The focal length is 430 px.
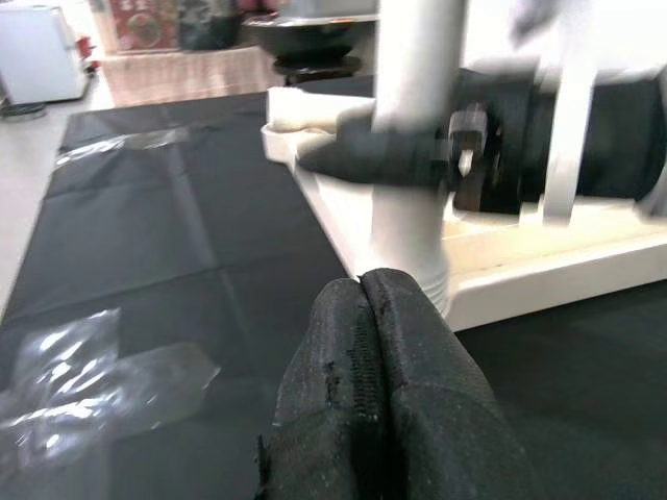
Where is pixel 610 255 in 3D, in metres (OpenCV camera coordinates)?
(0.179, 0.007, 0.278)

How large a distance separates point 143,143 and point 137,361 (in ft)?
1.209

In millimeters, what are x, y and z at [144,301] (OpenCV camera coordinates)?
(-138, 40, 297)

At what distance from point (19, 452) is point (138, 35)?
116.8 cm

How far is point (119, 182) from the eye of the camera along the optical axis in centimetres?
45.2

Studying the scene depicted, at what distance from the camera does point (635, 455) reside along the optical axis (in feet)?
0.651

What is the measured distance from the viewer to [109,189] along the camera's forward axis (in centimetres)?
44.2

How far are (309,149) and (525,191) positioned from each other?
0.103 metres

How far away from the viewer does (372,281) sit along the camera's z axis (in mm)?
88

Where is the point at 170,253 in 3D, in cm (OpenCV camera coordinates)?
(-13.8, 0.7, 34.5)

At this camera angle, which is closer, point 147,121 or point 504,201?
point 504,201

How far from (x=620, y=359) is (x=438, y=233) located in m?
0.138

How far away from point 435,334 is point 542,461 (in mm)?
172

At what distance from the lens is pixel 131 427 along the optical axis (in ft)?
0.710

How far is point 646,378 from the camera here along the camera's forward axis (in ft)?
0.766

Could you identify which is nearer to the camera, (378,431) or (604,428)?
(378,431)

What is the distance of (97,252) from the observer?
349mm

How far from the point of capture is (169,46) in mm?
1145

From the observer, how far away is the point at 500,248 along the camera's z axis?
0.973 ft

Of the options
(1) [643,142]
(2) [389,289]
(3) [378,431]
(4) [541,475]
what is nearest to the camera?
(3) [378,431]

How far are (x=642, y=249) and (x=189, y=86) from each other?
118.3 cm

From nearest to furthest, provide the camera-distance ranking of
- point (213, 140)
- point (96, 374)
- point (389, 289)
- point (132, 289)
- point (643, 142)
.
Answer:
1. point (389, 289)
2. point (643, 142)
3. point (96, 374)
4. point (132, 289)
5. point (213, 140)

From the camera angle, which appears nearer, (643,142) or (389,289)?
(389,289)
